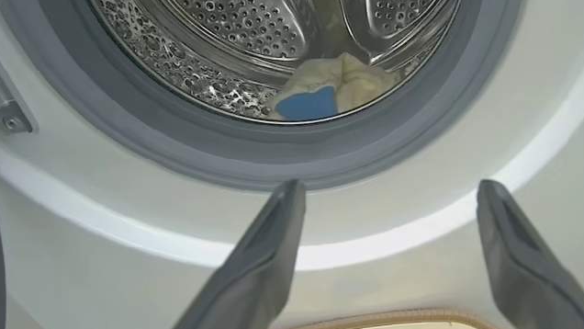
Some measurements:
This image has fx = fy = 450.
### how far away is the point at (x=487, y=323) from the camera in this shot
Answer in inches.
16.4 inches

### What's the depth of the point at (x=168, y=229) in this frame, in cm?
40.7 centimeters

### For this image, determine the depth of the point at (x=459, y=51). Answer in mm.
288 millimeters

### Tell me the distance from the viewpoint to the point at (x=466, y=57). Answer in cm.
28.4 centimeters

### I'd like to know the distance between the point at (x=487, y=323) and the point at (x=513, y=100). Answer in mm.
231 millimeters

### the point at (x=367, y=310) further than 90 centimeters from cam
no

